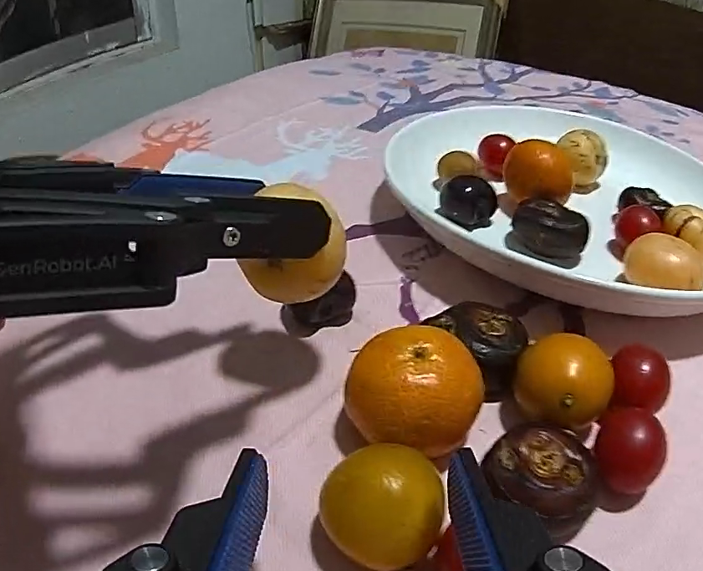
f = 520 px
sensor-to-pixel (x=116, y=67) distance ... 124 cm
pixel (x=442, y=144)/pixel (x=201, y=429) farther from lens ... Pixel (x=442, y=144)
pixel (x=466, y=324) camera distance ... 20 cm
